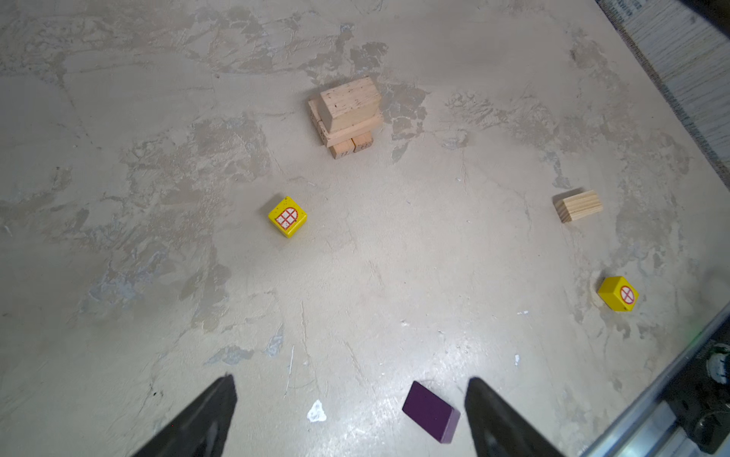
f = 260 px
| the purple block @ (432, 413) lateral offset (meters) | right by 0.08 |
